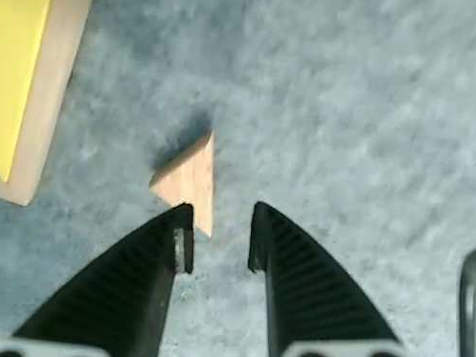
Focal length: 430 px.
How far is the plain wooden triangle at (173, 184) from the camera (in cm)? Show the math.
True size ≈ 2.5 cm
Opposite edges: (149, 184), (213, 184)
Apparent size = 213 - 149 = 64 px
Distance from the camera = focal length * true size / apparent size = 430 * 2.5 / 64 = 16.8 cm
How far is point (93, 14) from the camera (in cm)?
14.1
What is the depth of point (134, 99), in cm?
15.6
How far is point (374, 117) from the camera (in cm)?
15.3
